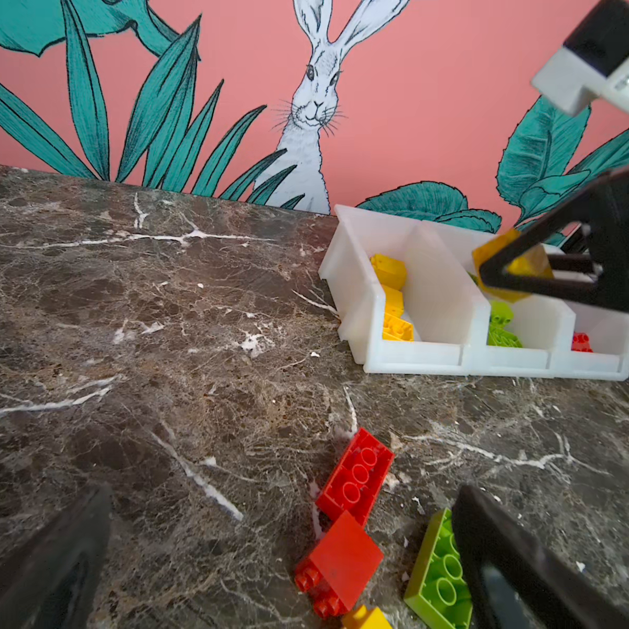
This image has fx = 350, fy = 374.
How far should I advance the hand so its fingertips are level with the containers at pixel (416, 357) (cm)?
About 21.2 cm
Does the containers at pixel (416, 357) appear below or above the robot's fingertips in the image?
Above
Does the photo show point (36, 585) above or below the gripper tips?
Below
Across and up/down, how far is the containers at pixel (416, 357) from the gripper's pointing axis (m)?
0.130 m to the right, 0.103 m down
